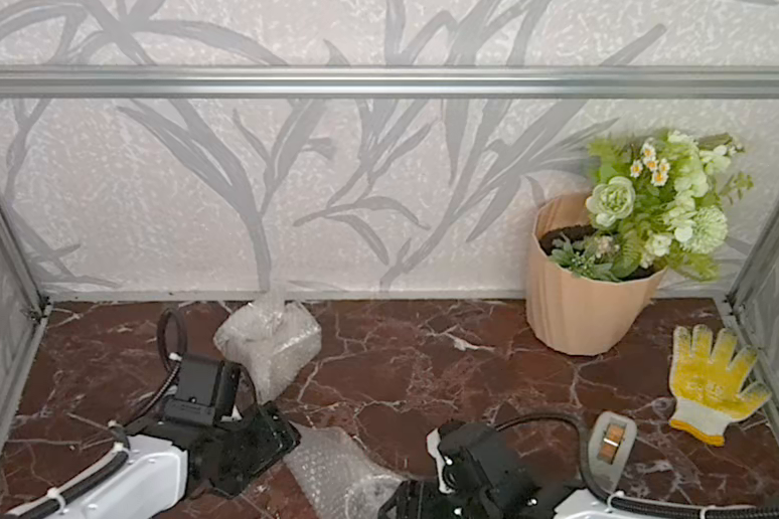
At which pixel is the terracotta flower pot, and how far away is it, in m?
(559, 297), 1.052 m
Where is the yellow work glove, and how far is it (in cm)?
(707, 383), 111.0 cm
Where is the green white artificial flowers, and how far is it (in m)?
(656, 202), 0.967 m
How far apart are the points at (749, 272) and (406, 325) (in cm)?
56.7
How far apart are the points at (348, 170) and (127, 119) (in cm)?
31.6
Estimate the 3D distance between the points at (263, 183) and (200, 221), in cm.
12.5
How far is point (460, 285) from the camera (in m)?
1.265
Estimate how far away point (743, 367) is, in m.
1.140
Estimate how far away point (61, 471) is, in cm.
102.9
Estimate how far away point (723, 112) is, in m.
1.022
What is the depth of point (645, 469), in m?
1.025
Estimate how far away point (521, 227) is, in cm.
117.2
